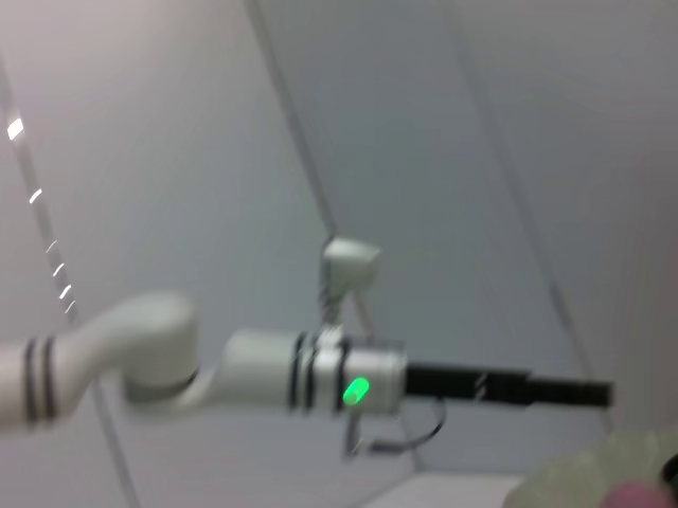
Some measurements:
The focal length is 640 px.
Can you measure pixel 513,349 to pixel 307,417? [centimetres] A rough figure will do.
That's roughly 34cm.
Can you measure pixel 117,188 to pixel 459,330? [centimetres] A rough figure will do.
That's roughly 51cm.
Can you measure pixel 249,491 to pixel 91,452? [centimetres] A rough figure will do.
That's roughly 21cm.
Is pixel 584,418 or is pixel 249,491 the farther one from the camera?
That would be pixel 249,491.
